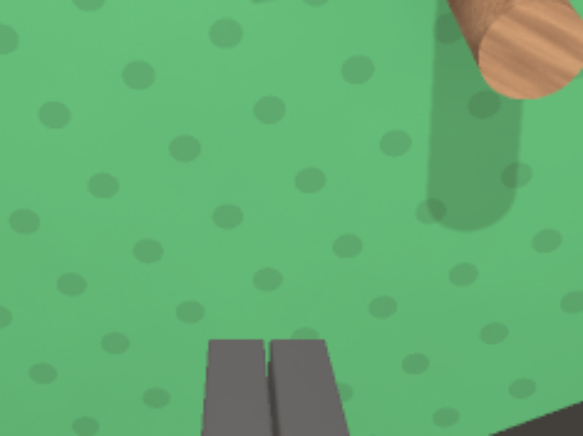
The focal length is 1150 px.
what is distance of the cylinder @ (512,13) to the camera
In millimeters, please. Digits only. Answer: 255
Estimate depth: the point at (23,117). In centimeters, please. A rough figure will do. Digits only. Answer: 31
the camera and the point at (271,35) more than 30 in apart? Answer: nope
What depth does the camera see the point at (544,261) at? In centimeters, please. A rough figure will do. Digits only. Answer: 36
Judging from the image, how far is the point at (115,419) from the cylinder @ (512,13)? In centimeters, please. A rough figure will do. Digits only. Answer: 20
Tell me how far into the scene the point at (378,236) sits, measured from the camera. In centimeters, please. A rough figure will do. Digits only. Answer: 35
